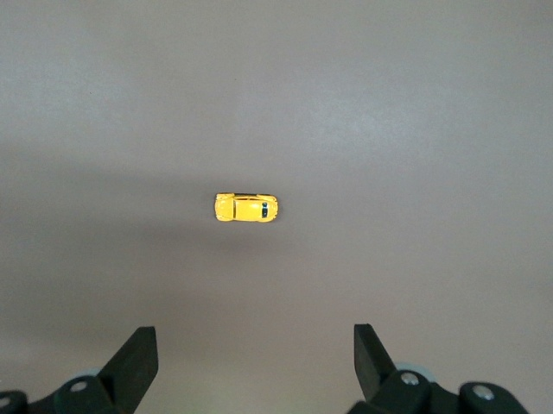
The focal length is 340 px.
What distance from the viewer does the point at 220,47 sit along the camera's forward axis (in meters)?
0.541

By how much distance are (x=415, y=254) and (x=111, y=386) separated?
0.551 metres

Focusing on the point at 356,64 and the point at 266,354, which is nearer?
the point at 356,64

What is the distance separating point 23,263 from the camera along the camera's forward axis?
625mm

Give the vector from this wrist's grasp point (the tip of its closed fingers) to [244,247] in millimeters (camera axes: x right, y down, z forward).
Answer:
(-51, 9, 432)

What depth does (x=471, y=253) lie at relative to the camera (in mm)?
573

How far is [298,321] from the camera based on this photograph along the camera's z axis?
0.613 m

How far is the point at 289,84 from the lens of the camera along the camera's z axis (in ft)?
1.787

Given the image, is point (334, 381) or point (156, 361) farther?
point (334, 381)

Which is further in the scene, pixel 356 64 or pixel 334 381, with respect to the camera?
pixel 334 381

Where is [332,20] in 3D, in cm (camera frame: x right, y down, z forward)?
(8.5, -29.8, 52.4)

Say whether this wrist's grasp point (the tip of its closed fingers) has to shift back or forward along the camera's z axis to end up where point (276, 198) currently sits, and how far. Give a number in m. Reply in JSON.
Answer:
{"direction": "forward", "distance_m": 0.413}

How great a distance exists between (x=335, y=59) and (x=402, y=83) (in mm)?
113

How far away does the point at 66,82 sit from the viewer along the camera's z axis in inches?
22.22

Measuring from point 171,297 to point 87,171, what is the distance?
0.273 metres

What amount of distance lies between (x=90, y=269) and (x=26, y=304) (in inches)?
6.05

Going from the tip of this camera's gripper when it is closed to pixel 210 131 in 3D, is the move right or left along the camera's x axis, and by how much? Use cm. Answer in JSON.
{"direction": "left", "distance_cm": 10.5}

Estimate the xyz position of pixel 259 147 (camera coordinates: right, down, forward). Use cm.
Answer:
(-3.2, -10.4, 56.5)

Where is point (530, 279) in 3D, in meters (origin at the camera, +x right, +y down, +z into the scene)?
(0.438, 0.123, 0.575)

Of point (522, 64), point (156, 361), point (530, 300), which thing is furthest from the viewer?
point (530, 300)

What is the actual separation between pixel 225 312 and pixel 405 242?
0.348 metres

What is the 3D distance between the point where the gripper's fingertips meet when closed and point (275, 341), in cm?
49.7

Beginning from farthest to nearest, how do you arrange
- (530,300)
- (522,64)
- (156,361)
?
(530,300) → (522,64) → (156,361)

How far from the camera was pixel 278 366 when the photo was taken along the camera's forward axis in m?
0.631

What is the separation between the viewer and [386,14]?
518 mm

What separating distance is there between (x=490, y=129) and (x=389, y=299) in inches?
13.03

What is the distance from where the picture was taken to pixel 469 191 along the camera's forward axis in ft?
1.825
